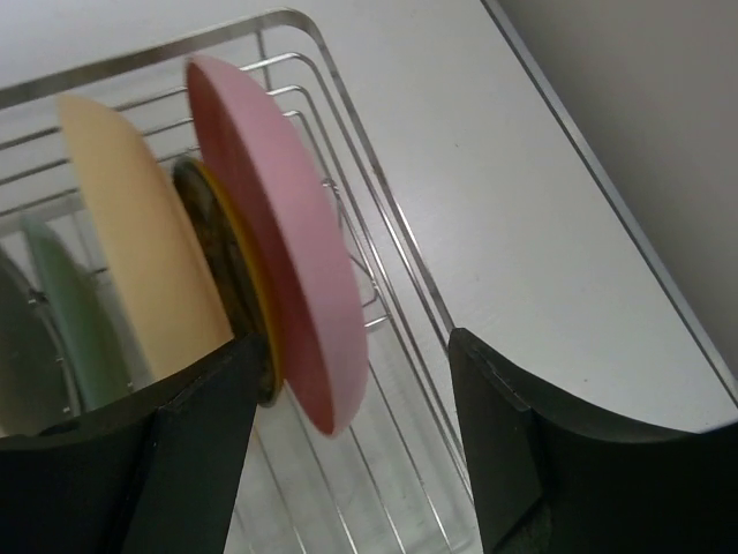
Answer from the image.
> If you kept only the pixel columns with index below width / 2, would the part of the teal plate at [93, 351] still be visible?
Yes.
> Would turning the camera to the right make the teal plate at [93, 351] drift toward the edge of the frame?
Yes.
